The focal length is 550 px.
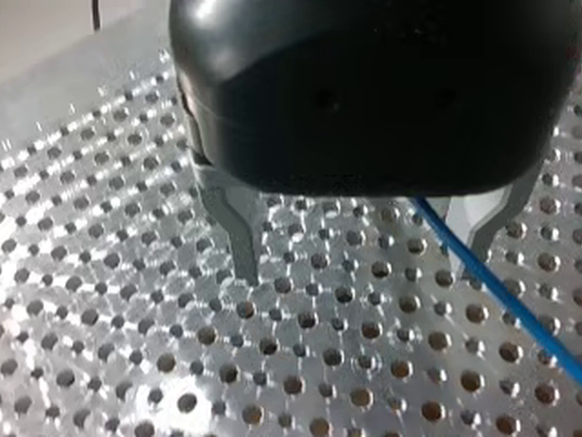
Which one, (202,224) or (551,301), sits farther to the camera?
(202,224)

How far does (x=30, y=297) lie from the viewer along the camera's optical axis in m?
0.267

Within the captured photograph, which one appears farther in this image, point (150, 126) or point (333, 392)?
point (150, 126)

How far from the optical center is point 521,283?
0.235m

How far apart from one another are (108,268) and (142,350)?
0.047 meters

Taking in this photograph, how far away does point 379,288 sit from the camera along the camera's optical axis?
0.243m

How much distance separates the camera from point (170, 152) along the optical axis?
298mm

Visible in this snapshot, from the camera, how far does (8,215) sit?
293 mm

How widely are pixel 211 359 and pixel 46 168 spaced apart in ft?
0.480

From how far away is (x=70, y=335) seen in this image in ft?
0.836

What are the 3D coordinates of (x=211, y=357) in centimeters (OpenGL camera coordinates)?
(-3.4, -6.0, -23.9)

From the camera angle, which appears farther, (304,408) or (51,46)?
(51,46)

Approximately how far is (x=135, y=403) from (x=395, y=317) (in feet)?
0.380

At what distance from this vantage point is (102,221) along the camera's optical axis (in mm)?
283

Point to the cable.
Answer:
[519, 315]

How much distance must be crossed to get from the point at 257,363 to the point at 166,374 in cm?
4.0

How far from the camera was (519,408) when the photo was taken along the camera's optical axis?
210mm

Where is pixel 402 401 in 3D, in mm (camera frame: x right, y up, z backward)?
(45, -73, -218)
